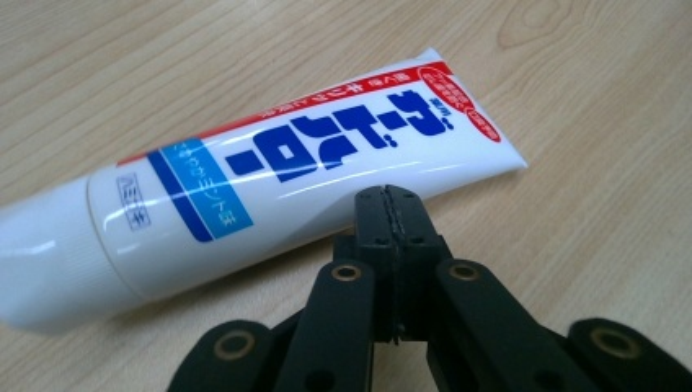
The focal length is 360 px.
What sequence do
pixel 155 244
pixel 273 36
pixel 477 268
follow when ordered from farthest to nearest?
pixel 273 36 → pixel 155 244 → pixel 477 268

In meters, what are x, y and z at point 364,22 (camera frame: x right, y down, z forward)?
(0.008, -0.079, 0.160)

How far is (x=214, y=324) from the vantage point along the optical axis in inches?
4.39

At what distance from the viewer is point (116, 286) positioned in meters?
0.094

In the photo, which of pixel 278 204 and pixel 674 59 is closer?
pixel 278 204

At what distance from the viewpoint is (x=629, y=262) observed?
0.123 metres

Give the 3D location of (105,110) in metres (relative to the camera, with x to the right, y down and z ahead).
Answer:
(-0.095, -0.034, 0.139)

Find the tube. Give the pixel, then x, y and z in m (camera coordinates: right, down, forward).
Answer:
(286,173), at (-0.018, -0.007, 0.105)

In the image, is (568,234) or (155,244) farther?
(568,234)

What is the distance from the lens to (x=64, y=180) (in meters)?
0.127

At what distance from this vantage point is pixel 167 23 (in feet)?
0.512

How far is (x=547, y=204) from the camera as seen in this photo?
0.130 metres

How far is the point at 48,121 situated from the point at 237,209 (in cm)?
9.8

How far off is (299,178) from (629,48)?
0.165 m

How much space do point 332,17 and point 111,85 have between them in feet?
0.321

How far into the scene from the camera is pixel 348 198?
3.72 inches

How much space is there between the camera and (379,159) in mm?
97

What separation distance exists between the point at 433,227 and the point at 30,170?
144 millimetres
